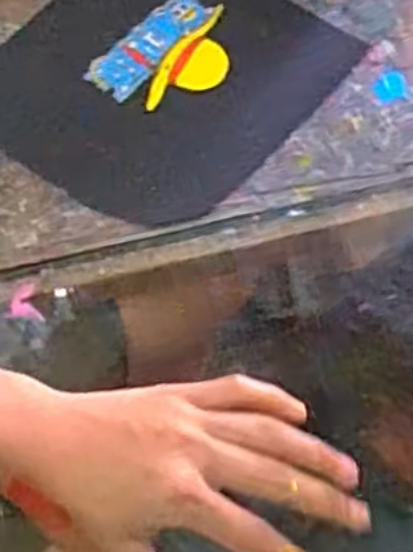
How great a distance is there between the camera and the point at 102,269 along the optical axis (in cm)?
51.5

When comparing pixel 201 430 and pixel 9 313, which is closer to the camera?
pixel 201 430

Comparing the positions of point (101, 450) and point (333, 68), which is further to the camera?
point (333, 68)

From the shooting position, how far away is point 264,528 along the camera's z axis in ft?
1.359

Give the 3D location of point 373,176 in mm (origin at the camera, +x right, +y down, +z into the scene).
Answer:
(105, -63, 539)

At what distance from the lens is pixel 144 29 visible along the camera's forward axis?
57.8cm

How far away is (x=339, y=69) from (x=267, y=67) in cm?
4.9

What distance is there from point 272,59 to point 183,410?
0.261 meters

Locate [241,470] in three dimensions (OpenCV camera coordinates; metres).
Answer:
(0.015, 0.090, 0.418)

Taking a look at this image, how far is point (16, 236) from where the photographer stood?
20.42 inches

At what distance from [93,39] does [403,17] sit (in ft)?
0.711

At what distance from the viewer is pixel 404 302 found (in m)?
0.509

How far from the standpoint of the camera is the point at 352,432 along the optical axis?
481 mm

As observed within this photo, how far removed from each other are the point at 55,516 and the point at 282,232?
0.214 metres

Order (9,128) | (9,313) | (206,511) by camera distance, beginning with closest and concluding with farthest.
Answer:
(206,511)
(9,313)
(9,128)

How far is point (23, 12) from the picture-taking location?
590 millimetres

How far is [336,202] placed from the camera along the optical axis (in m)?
0.534

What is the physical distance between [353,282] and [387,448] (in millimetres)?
95

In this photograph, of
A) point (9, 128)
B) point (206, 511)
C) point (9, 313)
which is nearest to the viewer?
point (206, 511)

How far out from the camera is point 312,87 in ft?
1.850

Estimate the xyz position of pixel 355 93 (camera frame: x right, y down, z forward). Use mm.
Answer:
(99, -120, 560)

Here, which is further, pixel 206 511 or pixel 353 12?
pixel 353 12

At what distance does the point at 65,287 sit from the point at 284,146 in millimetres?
165
